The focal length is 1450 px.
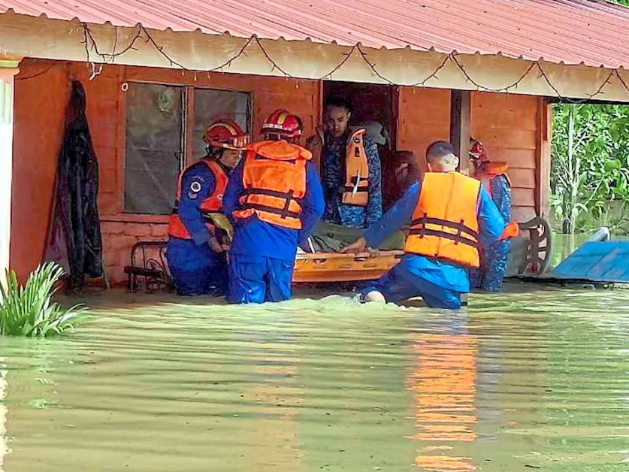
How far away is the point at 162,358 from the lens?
874cm

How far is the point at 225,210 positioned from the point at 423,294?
1798 mm

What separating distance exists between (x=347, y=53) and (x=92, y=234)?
131 inches

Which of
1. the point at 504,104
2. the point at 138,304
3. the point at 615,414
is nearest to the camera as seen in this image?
the point at 615,414

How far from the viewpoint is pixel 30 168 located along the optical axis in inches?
514

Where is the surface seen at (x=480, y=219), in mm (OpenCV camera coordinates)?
(1357, -138, 11784)

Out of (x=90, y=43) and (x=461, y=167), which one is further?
(x=461, y=167)

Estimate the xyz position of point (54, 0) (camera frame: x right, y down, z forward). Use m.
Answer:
(-1.79, -1.62, 10.00)

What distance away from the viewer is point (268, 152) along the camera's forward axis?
11897mm

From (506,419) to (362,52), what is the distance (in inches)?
187

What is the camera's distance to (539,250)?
54.4 ft

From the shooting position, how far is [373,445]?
6351 millimetres

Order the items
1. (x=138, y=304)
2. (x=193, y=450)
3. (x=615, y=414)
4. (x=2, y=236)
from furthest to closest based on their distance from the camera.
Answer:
1. (x=138, y=304)
2. (x=2, y=236)
3. (x=615, y=414)
4. (x=193, y=450)

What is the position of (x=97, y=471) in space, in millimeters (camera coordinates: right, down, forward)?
(-850, 923, 5725)

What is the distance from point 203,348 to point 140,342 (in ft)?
1.55

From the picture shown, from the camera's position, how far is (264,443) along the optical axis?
20.8 feet

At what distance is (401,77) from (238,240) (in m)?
1.90

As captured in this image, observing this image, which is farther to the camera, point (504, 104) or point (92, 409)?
point (504, 104)

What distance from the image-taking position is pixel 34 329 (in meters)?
9.46

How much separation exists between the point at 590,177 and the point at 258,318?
17042 millimetres

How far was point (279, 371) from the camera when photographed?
8.38 m

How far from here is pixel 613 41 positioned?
14.3 m

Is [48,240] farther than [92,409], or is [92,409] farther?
[48,240]
